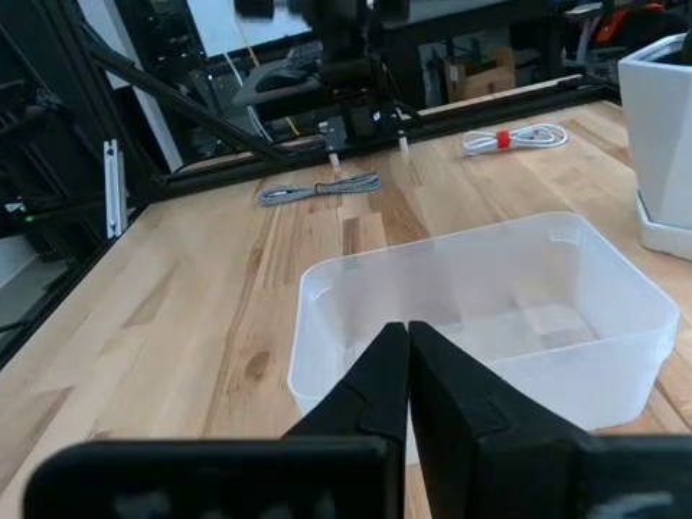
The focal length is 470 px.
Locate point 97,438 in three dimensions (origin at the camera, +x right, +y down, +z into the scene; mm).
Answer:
(-170, 123, 325)

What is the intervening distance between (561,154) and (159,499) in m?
0.61

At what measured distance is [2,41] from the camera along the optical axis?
2554 mm

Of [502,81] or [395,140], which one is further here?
[502,81]

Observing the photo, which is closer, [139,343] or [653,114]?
[653,114]

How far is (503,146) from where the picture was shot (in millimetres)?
618

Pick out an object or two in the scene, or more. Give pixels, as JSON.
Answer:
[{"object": "clear plastic container", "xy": [475, 312]}]

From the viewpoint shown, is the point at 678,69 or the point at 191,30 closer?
the point at 678,69

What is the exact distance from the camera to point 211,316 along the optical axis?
434 millimetres

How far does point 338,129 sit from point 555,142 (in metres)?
0.33

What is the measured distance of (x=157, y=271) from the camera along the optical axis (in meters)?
0.55

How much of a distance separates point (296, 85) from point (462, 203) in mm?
685

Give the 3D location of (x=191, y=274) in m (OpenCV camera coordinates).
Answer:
(-0.168, 0.017, 0.518)

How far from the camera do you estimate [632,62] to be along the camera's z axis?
0.32 m

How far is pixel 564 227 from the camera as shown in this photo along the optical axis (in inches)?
12.49

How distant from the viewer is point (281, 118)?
1.10 m

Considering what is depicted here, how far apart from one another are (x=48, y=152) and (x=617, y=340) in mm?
3101

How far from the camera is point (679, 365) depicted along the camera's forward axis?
0.26 metres
